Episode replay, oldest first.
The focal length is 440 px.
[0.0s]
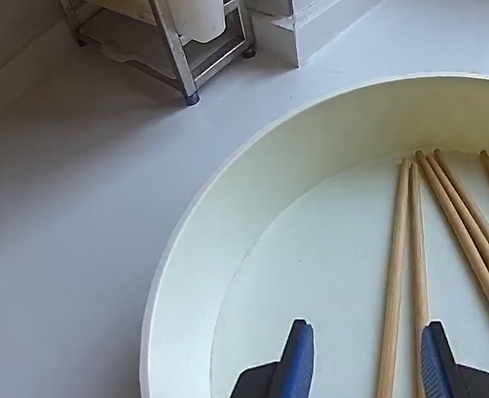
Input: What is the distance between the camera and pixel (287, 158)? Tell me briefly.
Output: Depth: 23.6 centimetres.
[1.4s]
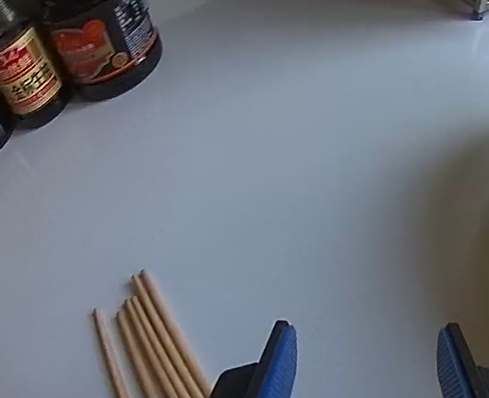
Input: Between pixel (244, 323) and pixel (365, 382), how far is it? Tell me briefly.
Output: That's roughly 8.1 centimetres.
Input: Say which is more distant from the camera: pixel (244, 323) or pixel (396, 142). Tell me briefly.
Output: Pixel (396, 142) is more distant.
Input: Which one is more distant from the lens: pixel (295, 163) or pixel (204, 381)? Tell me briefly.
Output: My answer is pixel (295, 163).
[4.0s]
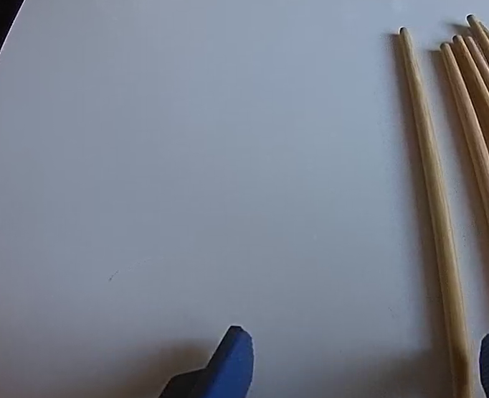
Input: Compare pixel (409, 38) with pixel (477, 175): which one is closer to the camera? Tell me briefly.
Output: The nearer one is pixel (477, 175).
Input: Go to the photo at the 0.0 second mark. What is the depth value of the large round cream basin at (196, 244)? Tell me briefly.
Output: The camera is 20.8 centimetres from the large round cream basin at (196, 244).
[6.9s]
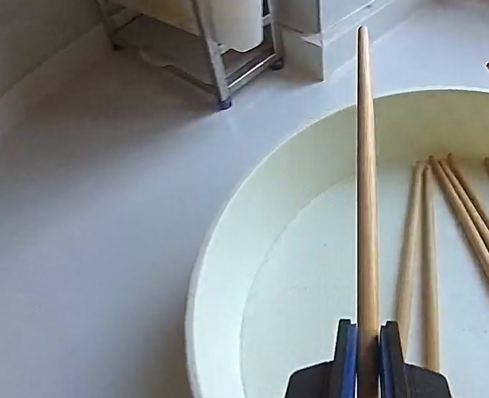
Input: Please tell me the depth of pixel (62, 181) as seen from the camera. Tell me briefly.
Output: Somewhere near 39.4 centimetres.
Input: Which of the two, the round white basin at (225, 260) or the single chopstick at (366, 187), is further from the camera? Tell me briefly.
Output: The farther one is the round white basin.
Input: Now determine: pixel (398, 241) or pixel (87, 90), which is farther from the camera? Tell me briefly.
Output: pixel (87, 90)
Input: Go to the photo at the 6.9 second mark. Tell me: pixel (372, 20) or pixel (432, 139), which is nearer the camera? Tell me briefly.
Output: Closer: pixel (432, 139)
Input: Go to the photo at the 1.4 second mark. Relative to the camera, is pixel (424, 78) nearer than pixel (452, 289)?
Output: No
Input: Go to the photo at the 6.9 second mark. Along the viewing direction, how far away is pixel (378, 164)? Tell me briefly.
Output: It's roughly 29.2 centimetres from the lens.
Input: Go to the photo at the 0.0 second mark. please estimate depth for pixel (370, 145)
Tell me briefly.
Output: The depth is 25.4 centimetres.
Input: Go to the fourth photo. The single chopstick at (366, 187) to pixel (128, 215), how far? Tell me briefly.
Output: Estimated: 24.5 centimetres.
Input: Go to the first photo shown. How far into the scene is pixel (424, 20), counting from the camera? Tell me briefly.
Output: Pixel (424, 20) sits about 38.0 centimetres away.
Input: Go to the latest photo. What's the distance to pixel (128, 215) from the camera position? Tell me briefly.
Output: 35.0 centimetres from the camera.
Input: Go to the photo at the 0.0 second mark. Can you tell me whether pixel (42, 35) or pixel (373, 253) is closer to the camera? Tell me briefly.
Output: Looks like pixel (373, 253).
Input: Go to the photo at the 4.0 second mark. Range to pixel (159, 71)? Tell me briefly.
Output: Estimated at 19.9 centimetres.
